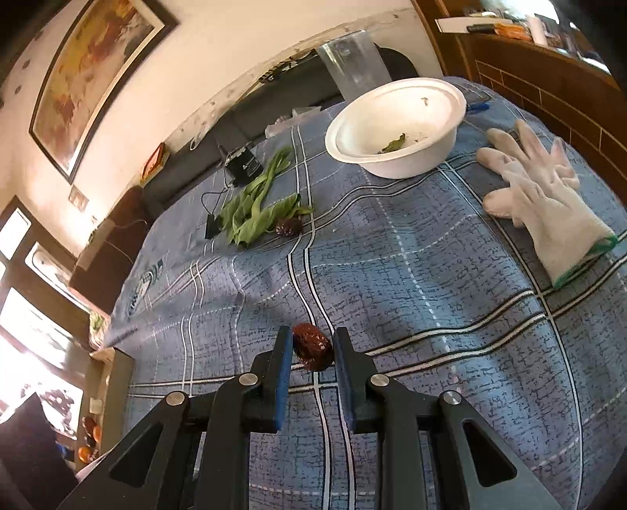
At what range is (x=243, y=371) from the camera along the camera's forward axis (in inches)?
6.97

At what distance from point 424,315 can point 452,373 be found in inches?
1.43

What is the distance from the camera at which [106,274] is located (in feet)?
3.890

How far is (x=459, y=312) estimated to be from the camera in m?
0.116

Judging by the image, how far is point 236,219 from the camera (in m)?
0.303

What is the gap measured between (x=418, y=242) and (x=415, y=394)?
118 mm

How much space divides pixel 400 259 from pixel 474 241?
0.054 meters

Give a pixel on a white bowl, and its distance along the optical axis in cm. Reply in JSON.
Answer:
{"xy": [396, 126], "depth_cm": 22.7}

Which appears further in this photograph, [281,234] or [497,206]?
[281,234]

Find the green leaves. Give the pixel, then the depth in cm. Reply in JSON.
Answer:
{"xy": [254, 204], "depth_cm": 31.4}

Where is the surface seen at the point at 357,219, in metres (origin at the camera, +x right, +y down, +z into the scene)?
(0.041, -0.043, 0.197)

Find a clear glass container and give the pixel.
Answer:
(352, 63)

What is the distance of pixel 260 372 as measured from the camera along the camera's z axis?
86mm

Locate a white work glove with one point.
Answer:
[541,201]

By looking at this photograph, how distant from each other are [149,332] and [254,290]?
202 millimetres

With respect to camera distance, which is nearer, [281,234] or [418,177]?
[418,177]

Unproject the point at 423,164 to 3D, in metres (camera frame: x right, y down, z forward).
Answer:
(0.097, -0.091, 0.176)

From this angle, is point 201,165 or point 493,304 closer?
point 493,304

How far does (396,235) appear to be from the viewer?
0.169 m

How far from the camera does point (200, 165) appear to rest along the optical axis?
1.207m

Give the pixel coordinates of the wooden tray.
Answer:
[114, 377]

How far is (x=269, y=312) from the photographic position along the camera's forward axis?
0.635ft

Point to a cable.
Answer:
(210, 226)
